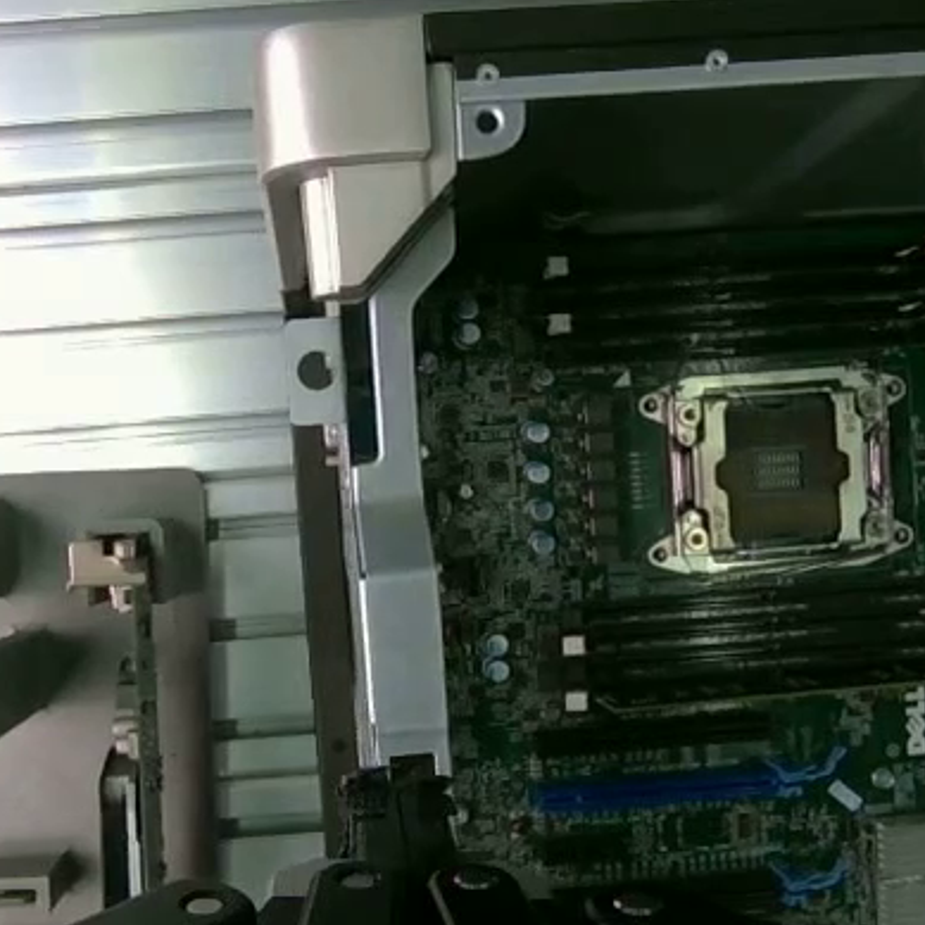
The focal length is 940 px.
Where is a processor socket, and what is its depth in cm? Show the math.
Position in the image: (778, 450)
Opposite edges: (671, 477), (886, 463)
Size in the image = √((886 - 671)² + (477 - 463)²) = 215 px
Physical size ≈ 8.1 cm
Depth = focal length × physical size / size in the image = 940 × 8.1 / 215 = 35.4 cm
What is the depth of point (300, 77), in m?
0.196
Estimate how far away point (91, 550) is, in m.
0.241
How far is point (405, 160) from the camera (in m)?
0.198
